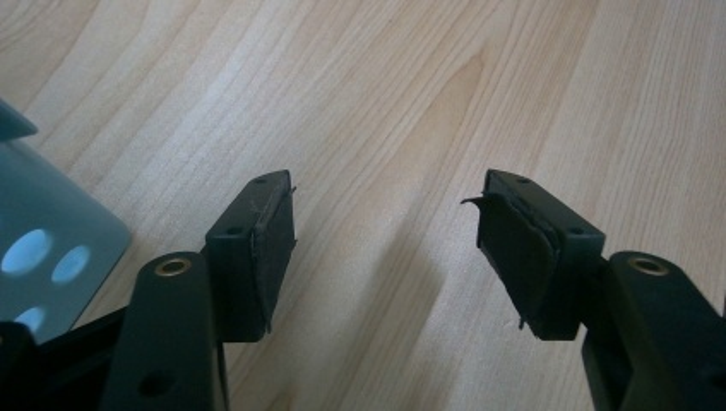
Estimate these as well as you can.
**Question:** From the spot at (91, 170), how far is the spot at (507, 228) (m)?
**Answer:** My estimate is 0.121 metres.

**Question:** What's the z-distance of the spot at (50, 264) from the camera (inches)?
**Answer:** Estimated at 3.0 inches.

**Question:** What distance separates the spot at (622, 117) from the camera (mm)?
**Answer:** Its depth is about 158 millimetres.

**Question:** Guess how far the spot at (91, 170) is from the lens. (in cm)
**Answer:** The spot at (91, 170) sits about 11.3 centimetres away.

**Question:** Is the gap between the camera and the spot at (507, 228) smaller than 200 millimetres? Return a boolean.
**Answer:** true

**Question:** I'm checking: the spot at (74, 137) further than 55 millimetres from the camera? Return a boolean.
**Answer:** true

